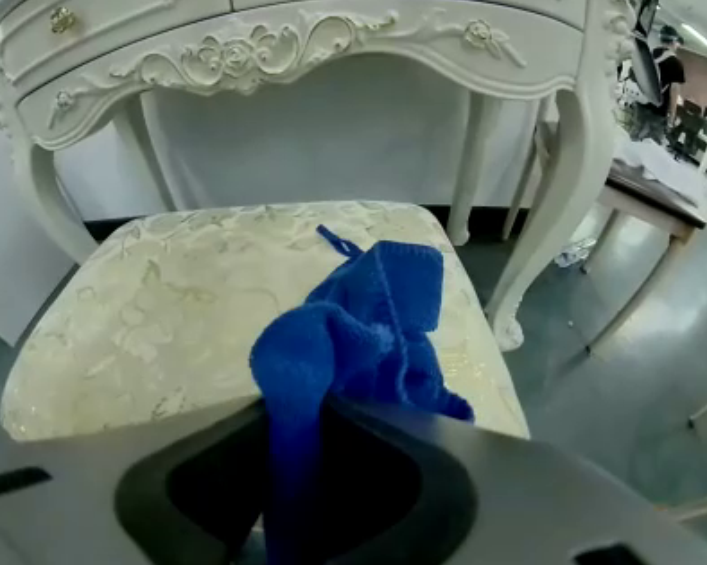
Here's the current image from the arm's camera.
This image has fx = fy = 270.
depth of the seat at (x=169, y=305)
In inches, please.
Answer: approx. 5.8 inches
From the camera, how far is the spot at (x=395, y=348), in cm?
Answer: approx. 11.1 centimeters
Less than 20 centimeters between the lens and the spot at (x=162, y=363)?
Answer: yep
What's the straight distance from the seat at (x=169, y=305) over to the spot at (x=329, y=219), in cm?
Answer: approx. 13.7 centimeters
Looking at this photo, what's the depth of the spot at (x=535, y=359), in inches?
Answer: approx. 23.8 inches
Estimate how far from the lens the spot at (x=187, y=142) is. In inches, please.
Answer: approx. 25.2 inches
